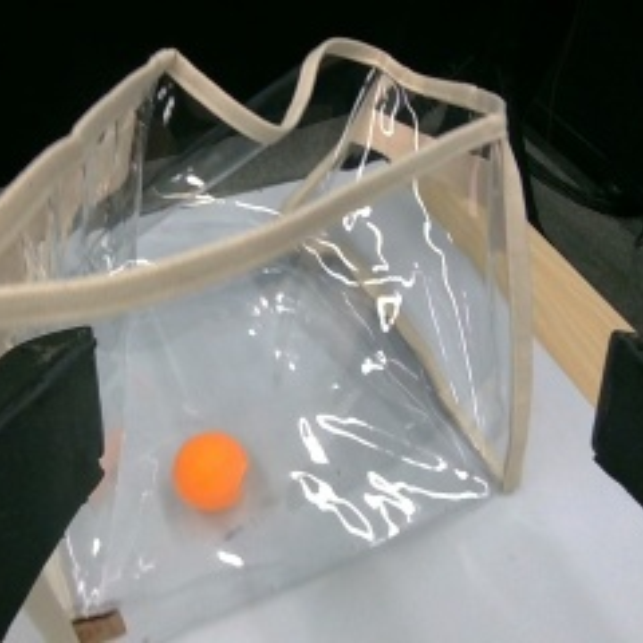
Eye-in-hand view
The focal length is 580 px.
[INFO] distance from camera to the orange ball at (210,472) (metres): 0.319
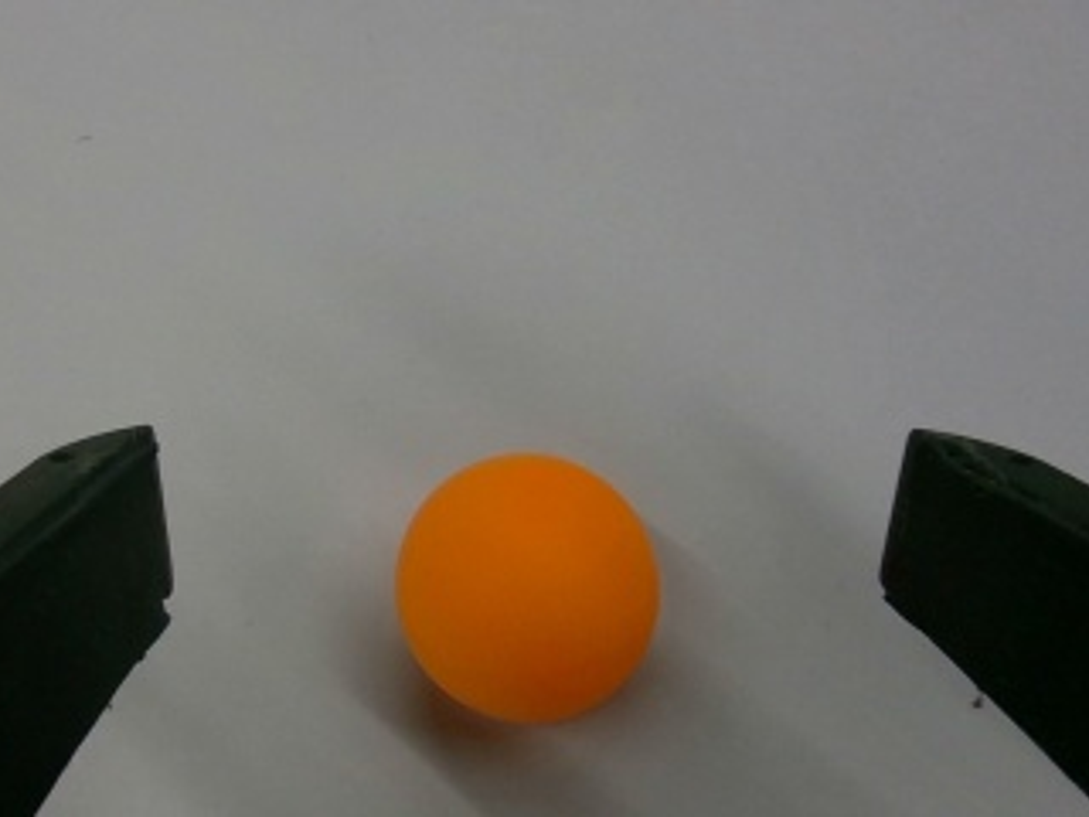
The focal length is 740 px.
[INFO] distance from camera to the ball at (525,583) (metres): 0.103
